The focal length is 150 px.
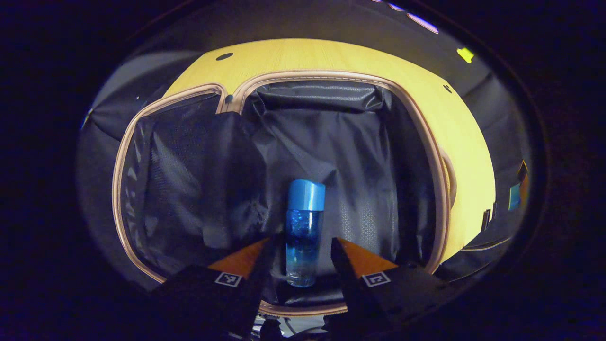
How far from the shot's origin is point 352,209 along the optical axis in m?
0.172

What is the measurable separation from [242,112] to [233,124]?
29 mm

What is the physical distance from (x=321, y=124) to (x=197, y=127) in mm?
162

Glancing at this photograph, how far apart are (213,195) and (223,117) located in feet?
0.283

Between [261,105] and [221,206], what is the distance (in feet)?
0.483

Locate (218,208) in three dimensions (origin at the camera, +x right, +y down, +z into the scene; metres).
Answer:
(-0.073, 0.033, 0.111)

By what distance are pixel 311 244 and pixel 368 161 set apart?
5.14 inches

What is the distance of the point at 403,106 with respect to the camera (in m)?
0.155

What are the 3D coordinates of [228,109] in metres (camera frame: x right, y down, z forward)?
(-0.083, -0.077, 0.135)

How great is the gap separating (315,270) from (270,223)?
0.261 ft

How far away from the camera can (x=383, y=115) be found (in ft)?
0.618

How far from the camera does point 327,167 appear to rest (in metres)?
0.181

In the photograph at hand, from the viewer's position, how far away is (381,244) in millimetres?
163

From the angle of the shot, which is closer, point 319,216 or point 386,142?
point 319,216

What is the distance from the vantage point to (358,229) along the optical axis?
0.167 metres

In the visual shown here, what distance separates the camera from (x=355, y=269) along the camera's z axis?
7.8 centimetres

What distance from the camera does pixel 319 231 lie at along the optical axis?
146 mm

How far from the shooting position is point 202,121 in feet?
0.482

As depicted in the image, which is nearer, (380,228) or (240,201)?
(240,201)

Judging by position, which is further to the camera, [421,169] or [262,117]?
[262,117]

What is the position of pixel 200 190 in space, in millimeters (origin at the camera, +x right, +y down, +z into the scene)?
(-109, 19, 131)
